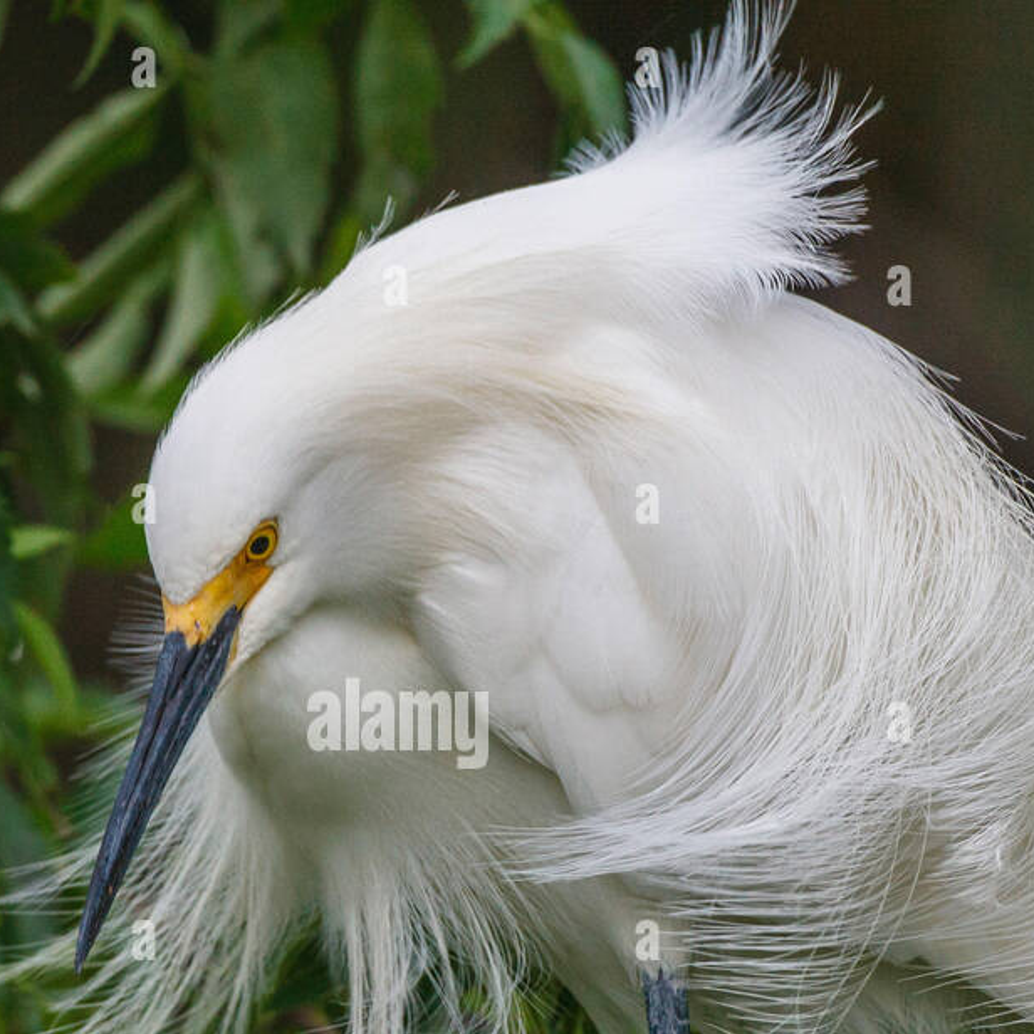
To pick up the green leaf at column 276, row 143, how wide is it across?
2.9 cm
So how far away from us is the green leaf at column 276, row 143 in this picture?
I'd say 79.2 cm.
